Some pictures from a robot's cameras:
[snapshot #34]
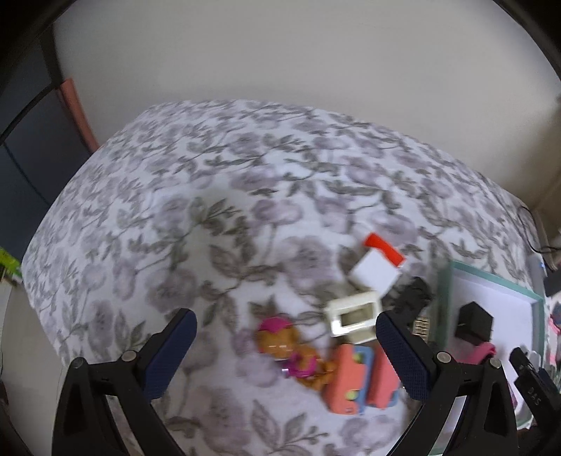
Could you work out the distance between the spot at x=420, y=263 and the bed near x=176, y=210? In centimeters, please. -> 34
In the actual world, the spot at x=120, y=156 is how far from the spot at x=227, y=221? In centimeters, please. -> 39
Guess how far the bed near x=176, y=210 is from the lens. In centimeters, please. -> 28
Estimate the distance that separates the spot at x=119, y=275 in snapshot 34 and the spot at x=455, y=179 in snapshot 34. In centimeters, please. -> 61
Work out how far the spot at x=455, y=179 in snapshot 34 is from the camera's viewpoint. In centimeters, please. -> 32
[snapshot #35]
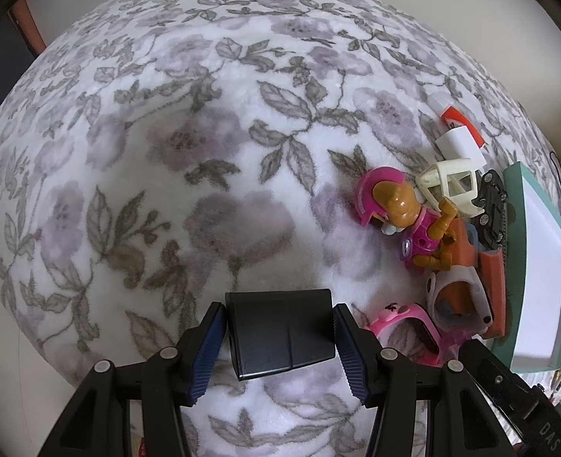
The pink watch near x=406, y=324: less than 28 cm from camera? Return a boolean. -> True
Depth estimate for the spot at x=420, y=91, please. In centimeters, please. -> 20
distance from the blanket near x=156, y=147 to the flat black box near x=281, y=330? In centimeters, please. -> 15
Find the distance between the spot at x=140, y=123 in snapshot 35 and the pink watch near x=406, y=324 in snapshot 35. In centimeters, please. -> 25
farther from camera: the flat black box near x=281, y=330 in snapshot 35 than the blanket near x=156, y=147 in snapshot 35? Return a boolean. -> False
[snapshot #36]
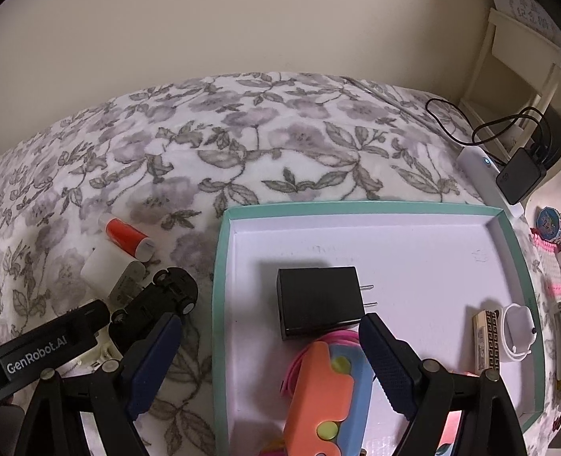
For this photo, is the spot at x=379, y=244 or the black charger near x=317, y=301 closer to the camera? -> black charger near x=317, y=301
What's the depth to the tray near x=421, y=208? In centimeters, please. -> 19
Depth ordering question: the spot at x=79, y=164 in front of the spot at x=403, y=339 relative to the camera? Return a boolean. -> False
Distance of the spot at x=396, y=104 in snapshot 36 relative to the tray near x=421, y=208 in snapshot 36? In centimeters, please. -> 24
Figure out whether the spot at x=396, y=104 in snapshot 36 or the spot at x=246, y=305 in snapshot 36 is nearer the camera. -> spot at x=246, y=305 in snapshot 36
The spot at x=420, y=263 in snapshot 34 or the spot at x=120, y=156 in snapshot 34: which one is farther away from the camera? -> spot at x=120, y=156 in snapshot 34
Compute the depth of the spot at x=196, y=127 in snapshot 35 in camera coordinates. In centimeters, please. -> 16
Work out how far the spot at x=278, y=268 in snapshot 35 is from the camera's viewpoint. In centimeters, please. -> 14
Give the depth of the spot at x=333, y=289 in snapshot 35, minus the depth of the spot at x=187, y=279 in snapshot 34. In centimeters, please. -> -9
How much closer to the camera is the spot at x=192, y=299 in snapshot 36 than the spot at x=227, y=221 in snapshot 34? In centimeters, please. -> 13
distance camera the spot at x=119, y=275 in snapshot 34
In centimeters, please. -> 23
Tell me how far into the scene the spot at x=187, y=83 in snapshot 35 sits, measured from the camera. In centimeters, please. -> 17
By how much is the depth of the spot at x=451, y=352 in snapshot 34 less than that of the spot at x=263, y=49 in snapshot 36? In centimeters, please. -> 17
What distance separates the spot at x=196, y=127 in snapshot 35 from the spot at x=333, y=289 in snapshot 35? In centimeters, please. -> 15
